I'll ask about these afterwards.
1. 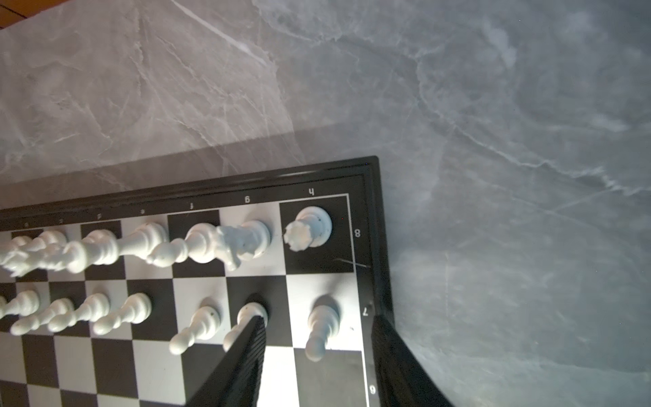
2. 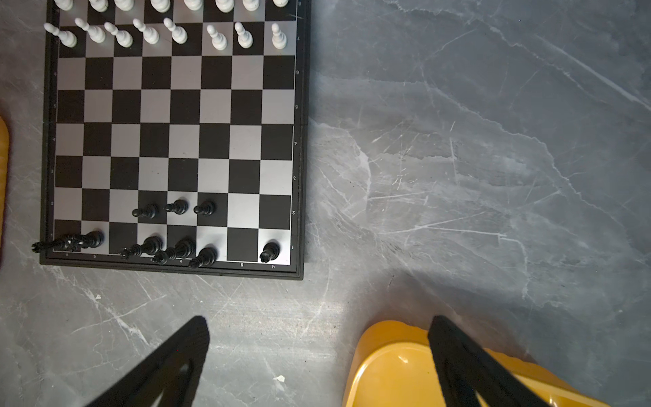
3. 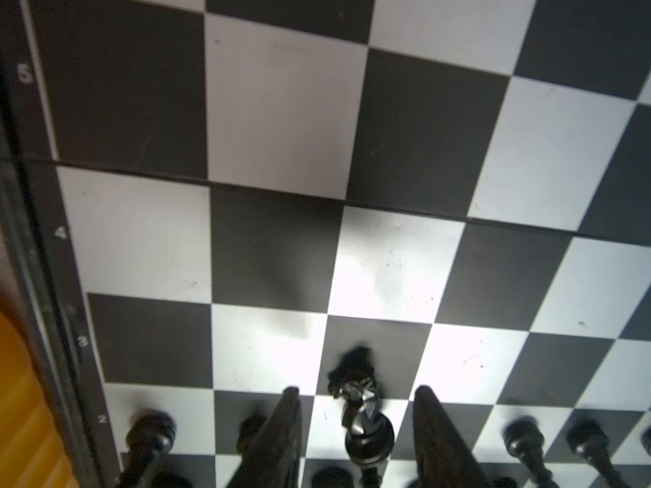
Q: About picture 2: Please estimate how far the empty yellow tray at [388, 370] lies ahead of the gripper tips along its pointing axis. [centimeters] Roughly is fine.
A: 9 centimetres.
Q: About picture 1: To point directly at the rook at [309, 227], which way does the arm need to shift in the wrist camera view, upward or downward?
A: Up.
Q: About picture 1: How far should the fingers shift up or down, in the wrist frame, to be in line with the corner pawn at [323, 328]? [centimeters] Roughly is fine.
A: Down 1 centimetre.
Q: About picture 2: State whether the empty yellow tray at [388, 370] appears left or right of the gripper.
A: Right.
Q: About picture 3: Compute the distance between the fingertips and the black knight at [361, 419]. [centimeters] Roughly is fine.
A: 2 centimetres.
